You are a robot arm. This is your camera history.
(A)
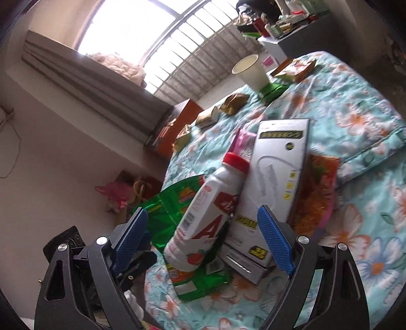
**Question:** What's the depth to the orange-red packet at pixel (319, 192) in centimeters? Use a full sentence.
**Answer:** From the viewpoint of this photo, the orange-red packet at pixel (319, 192) is 14.5 centimeters away.

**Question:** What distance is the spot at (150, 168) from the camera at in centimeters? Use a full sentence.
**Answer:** From the viewpoint of this photo, the spot at (150, 168) is 140.4 centimeters away.

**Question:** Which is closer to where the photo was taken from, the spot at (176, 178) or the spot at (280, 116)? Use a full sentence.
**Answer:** Between the spot at (176, 178) and the spot at (280, 116), the one closer to the camera is the spot at (280, 116).

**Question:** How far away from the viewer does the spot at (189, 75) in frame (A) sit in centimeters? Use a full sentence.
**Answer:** The photo places the spot at (189, 75) in frame (A) at a depth of 201.6 centimeters.

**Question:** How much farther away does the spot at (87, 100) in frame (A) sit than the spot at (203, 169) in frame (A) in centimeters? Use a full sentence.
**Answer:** Along the viewing axis, the spot at (87, 100) in frame (A) lies beyond the spot at (203, 169) in frame (A) by 69.0 centimeters.

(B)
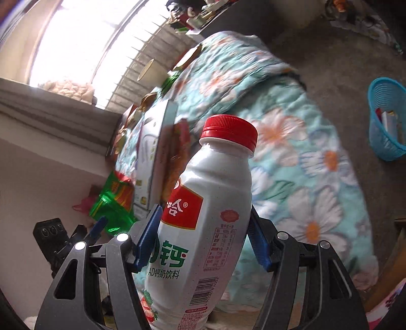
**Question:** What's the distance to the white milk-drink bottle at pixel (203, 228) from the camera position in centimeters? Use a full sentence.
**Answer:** The distance from the camera to the white milk-drink bottle at pixel (203, 228) is 8.5 centimeters.

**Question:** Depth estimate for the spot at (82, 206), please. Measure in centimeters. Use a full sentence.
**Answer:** The estimated depth of the spot at (82, 206) from the camera is 121.8 centimeters.

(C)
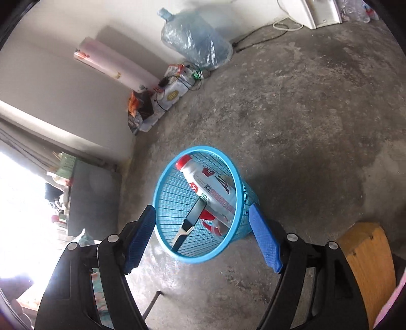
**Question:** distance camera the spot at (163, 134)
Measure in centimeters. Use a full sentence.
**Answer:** The range from the camera to the spot at (163, 134) is 91.1 centimeters.

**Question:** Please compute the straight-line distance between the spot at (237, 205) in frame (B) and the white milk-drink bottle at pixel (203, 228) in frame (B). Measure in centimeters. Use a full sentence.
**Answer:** The vector from the spot at (237, 205) in frame (B) to the white milk-drink bottle at pixel (203, 228) in frame (B) has a length of 2.5 centimeters.

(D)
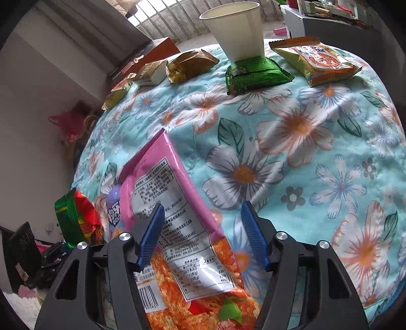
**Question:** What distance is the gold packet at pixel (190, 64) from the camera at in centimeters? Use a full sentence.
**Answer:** The gold packet at pixel (190, 64) is at a depth of 19.5 centimeters.

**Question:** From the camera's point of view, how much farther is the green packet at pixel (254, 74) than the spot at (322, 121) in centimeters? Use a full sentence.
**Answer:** How much farther the green packet at pixel (254, 74) is than the spot at (322, 121) from the camera: 4.4 centimeters.

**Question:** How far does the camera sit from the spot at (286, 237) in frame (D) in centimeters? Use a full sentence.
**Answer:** From where the picture was taken, the spot at (286, 237) in frame (D) is about 7.0 centimeters away.

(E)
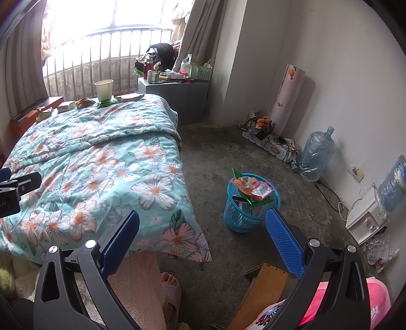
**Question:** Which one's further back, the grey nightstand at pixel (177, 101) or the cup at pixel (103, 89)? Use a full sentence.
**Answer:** Given the grey nightstand at pixel (177, 101) and the cup at pixel (103, 89), the farther one from the lens is the grey nightstand.

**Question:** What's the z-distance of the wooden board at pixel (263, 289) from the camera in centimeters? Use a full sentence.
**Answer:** From the viewpoint of this photo, the wooden board at pixel (263, 289) is 37.8 centimeters away.

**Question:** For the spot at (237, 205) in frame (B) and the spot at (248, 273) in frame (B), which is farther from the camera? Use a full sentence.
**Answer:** Of the spot at (237, 205) in frame (B) and the spot at (248, 273) in frame (B), the one with the larger depth is the spot at (248, 273) in frame (B).

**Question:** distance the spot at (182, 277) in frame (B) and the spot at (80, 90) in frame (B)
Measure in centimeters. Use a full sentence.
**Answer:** The real-world distance between the spot at (182, 277) in frame (B) and the spot at (80, 90) in frame (B) is approximately 226.6 centimeters.

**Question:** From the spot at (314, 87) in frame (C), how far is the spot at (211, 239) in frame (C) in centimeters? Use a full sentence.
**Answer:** The direct distance between the spot at (314, 87) in frame (C) and the spot at (211, 239) in frame (C) works out to 60.0 centimeters.

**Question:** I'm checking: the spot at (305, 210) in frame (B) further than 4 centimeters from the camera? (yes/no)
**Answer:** Yes

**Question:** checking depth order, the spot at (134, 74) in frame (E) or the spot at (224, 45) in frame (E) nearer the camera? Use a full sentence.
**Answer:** From the camera's viewpoint, the closer of the spot at (134, 74) in frame (E) and the spot at (224, 45) in frame (E) is the spot at (224, 45) in frame (E).

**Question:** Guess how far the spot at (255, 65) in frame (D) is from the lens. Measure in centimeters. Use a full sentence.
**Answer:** The spot at (255, 65) in frame (D) sits 14.4 centimeters from the camera.

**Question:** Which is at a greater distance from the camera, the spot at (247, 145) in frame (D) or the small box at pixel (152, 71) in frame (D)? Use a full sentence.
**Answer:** Out of the spot at (247, 145) in frame (D) and the small box at pixel (152, 71) in frame (D), the one further from the camera is the small box at pixel (152, 71) in frame (D).

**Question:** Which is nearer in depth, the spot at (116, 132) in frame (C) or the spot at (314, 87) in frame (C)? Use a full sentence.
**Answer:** Between the spot at (116, 132) in frame (C) and the spot at (314, 87) in frame (C), the lens is nearest to the spot at (314, 87) in frame (C).

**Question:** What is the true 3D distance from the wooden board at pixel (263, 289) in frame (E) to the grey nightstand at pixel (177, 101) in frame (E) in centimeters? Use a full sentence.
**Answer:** From the wooden board at pixel (263, 289) in frame (E) to the grey nightstand at pixel (177, 101) in frame (E) it is 135.6 centimeters.

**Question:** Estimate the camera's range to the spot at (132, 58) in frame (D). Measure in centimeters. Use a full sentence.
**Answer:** The distance between the camera and the spot at (132, 58) in frame (D) comes out to 78.5 centimeters.

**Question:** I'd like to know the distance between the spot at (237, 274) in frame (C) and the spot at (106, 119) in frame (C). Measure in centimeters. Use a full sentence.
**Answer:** From the spot at (237, 274) in frame (C) to the spot at (106, 119) in frame (C) it is 128.5 centimeters.

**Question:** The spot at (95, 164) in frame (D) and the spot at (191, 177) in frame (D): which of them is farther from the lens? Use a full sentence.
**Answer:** Ranking the spot at (95, 164) in frame (D) and the spot at (191, 177) in frame (D) by depth, the farther comes out as the spot at (95, 164) in frame (D).

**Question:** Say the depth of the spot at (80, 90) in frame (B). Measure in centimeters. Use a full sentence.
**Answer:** Along the camera's viewing axis, the spot at (80, 90) in frame (B) is 136.9 centimeters out.

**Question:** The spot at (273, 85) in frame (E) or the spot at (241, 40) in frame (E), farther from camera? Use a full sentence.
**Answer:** Measured from the camera, the farther of the spot at (273, 85) in frame (E) and the spot at (241, 40) in frame (E) is the spot at (273, 85) in frame (E).

